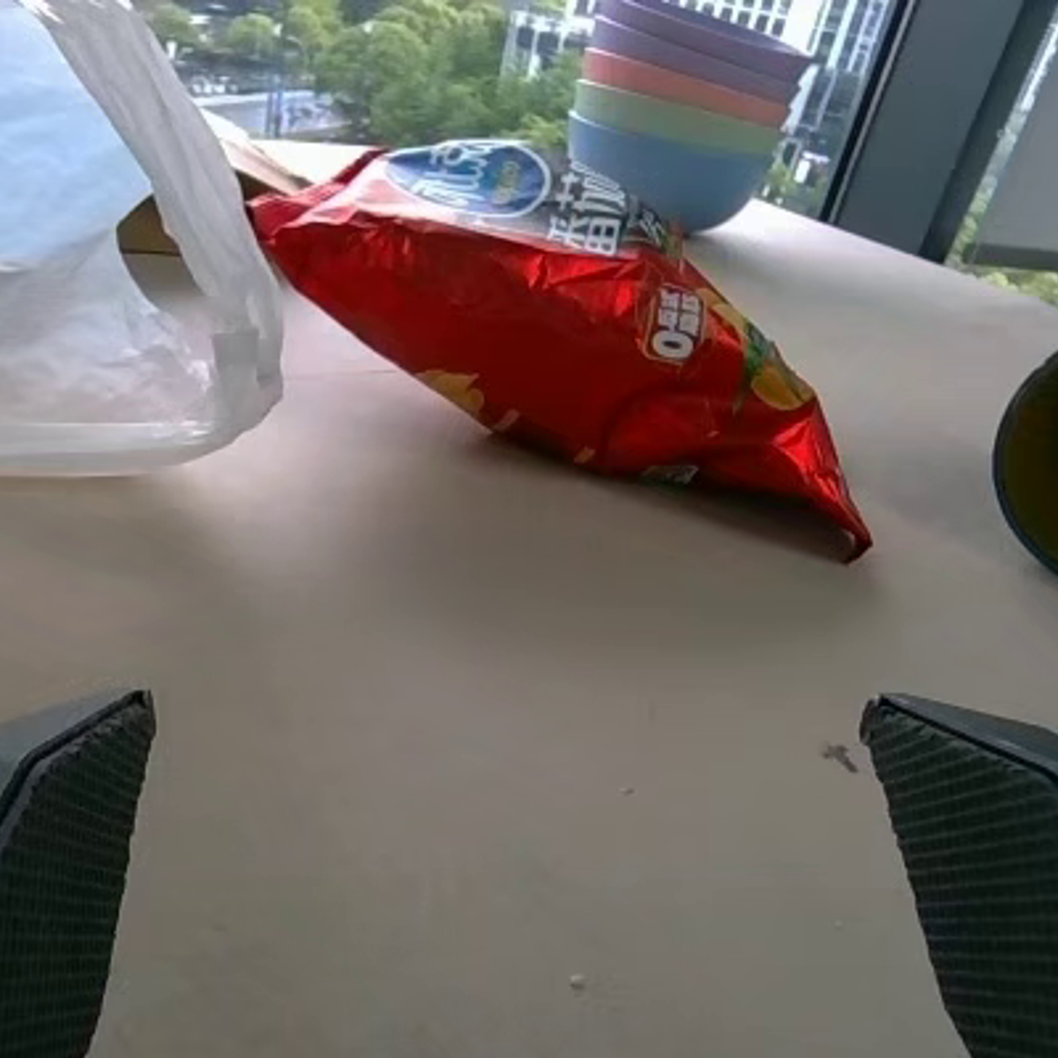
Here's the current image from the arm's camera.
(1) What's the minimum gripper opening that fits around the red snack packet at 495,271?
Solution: Approximately 7.7 cm.
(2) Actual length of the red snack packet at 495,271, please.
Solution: Approximately 19.0 cm.
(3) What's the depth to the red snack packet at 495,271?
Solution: Approximately 29.5 cm.
